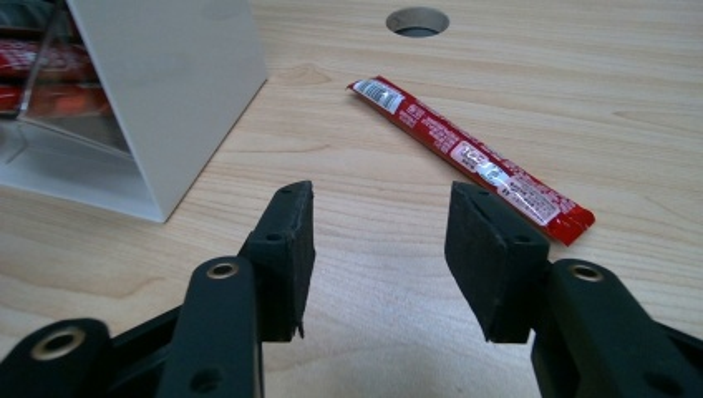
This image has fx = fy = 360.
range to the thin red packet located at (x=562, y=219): 0.16 m.
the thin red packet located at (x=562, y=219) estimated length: 0.15 m.
